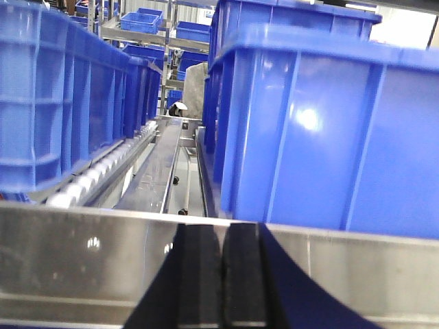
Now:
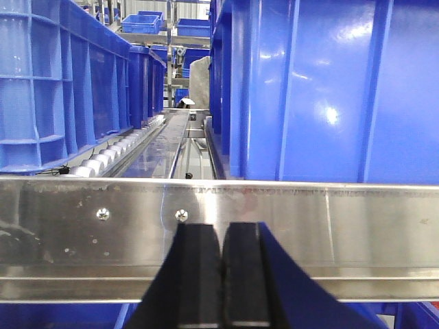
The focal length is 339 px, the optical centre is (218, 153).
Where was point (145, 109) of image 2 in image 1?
[138, 118]
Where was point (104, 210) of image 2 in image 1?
[95, 239]
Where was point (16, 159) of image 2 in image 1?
[11, 177]
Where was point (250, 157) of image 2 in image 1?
[241, 196]
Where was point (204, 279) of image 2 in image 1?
on the gripper
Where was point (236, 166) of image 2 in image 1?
[227, 201]
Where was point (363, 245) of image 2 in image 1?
[341, 289]
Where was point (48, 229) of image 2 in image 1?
[39, 256]
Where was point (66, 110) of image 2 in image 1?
[63, 129]
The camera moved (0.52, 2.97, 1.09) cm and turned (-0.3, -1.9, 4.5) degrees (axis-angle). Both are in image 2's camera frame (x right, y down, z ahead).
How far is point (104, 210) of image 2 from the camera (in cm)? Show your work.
In image 1: (95, 239)
Lens distortion: small
Without the rotation = (95, 239) rotated by (0.3, 1.9, -4.5) degrees = (115, 245)
Parallax in y = 245 - 210 = 35 px
Pixels from centre = 245 - 153 = 92 px
Depth = (focal length · move down - pixels from centre · move ahead) / parallax = (339 · 2.97 - 92 · 1.09) / 35 = (1006.83 - 100.28) / 35 = 906.55 / 35 = 25.9 cm
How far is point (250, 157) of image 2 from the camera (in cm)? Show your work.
In image 1: (241, 196)
Lens distortion: small
Without the rotation = (241, 196) rotated by (0.3, 1.9, -4.5) degrees = (256, 192)
Parallax in y = 192 - 157 = 35 px
Pixels from centre = 192 - 153 = 39 px
Depth = (focal length · move down - pixels from centre · move ahead) / parallax = (339 · 2.97 - 39 · 1.09) / 35 = (1006.83 - 42.51) / 35 = 964.32 / 35 = 27.6 cm
